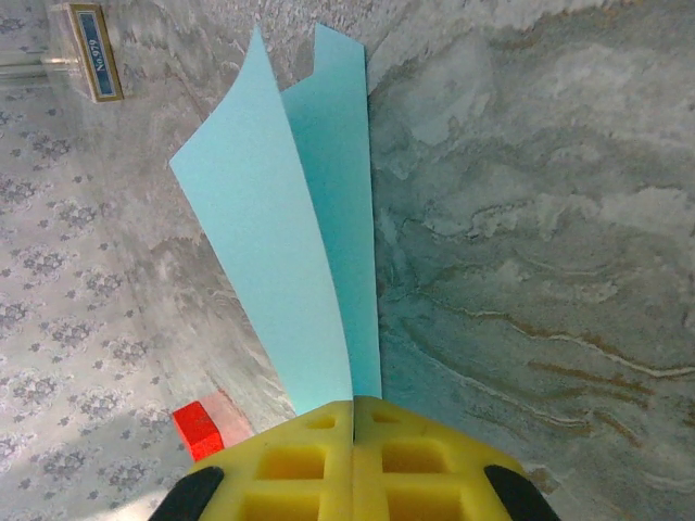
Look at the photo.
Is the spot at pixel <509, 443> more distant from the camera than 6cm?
Yes.
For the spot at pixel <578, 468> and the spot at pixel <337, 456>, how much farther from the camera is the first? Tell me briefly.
Roughly 2.1cm farther from the camera.
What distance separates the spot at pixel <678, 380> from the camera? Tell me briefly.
6.7cm.
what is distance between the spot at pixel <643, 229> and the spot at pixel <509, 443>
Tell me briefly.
Roughly 6.2cm.
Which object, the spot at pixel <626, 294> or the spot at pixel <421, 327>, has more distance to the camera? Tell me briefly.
The spot at pixel <421, 327> sits farther back.
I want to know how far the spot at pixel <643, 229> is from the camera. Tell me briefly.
Roughly 6.4cm.
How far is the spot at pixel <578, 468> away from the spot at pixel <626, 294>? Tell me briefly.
About 4.2cm.
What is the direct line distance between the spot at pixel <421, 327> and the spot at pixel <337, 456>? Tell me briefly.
About 5.4cm, straight-line.
